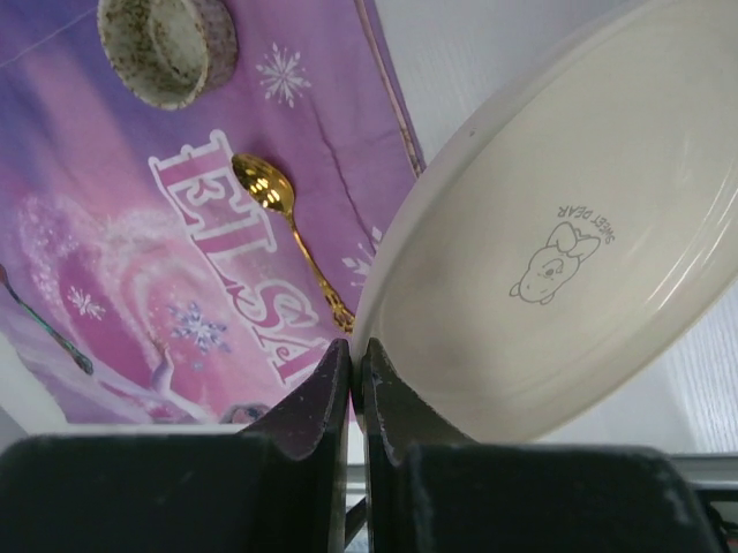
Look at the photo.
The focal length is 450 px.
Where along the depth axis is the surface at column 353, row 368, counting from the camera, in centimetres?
11.2 cm.
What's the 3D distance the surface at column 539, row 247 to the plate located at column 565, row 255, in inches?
About 0.6 in.
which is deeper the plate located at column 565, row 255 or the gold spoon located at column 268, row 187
It's the gold spoon.
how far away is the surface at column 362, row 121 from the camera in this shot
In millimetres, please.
It's 278 mm away.
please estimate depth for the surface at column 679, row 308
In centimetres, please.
That's 20.5 cm.
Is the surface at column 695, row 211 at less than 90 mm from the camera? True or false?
False
